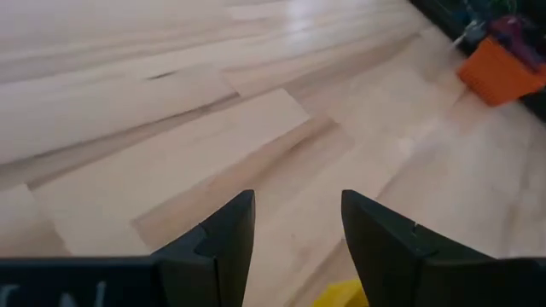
Looking at this photo, would you say pixel 282,290 is nearer to the camera than pixel 204,242? Return JSON.
=> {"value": false}
Give the depth of pixel 479,184 relative to the camera. Use metres. Return JSON.
=> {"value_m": 0.335}
Distance of pixel 90,34 from the lens (metres)? Return JSON.
=> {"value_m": 0.216}
Which of the two, pixel 69,16 or pixel 491,103, is further from the camera? Return JSON.
=> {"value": "pixel 491,103"}
Could you estimate how far pixel 237,83 is from the camera (metres)? Return JSON.
=> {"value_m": 0.255}
